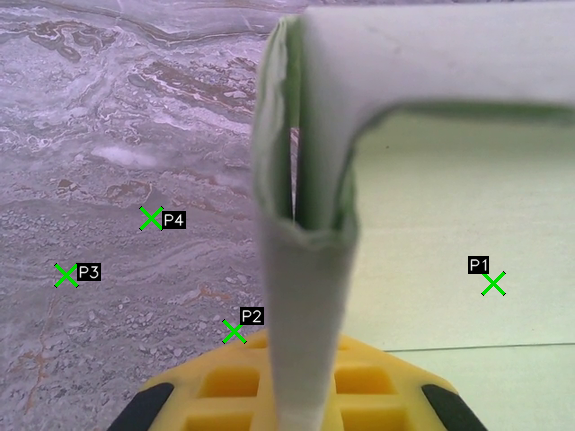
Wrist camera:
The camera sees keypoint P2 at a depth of 15.6 cm.
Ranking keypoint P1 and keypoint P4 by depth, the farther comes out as keypoint P4.
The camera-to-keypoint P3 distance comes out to 15.0 cm.
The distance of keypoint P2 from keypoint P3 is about 7.6 cm.
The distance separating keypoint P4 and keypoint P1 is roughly 15.3 cm.
